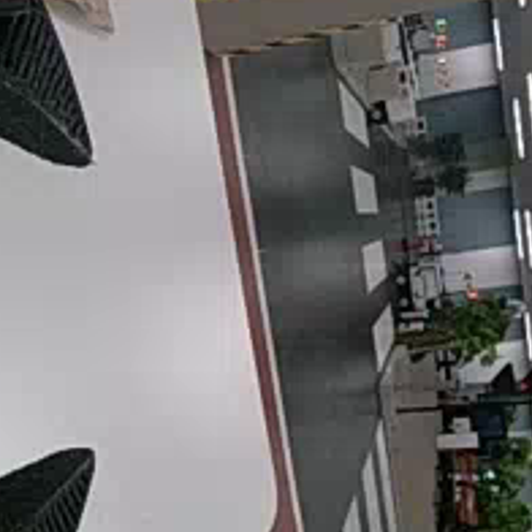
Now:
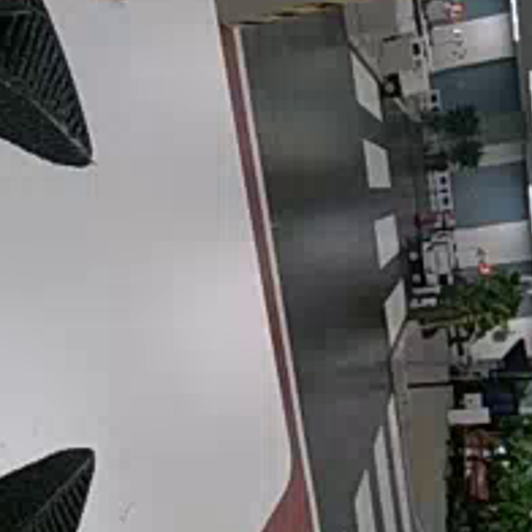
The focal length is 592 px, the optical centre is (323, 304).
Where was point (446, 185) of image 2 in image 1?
[433, 210]
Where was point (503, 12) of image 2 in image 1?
[487, 42]
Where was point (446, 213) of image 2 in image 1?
[433, 237]
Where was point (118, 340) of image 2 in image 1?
[97, 381]
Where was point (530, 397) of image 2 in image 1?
[518, 421]
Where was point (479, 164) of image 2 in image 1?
[465, 189]
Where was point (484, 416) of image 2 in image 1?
[473, 441]
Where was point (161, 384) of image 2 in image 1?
[142, 424]
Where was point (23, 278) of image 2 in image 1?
out of view
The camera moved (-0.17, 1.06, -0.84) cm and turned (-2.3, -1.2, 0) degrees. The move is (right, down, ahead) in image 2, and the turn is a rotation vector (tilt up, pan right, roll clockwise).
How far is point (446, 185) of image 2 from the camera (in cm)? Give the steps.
In image 1: (433, 210)
Lens distortion: small
Corrected for the turn = (433, 210) rotated by (2.3, 1.2, 0) degrees = (447, 185)
Disparity in x = 447 − 446 = 1 px, too small to triangulate
Estimated depth ≈ 1183.7 cm
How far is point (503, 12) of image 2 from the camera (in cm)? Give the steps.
In image 1: (487, 42)
Lens distortion: small
Corrected for the turn = (487, 42) rotated by (2.3, 1.2, 0) degrees = (504, 11)
Disparity in x = 504 − 503 = 1 px, too small to triangulate
Estimated depth ≈ 1083.1 cm
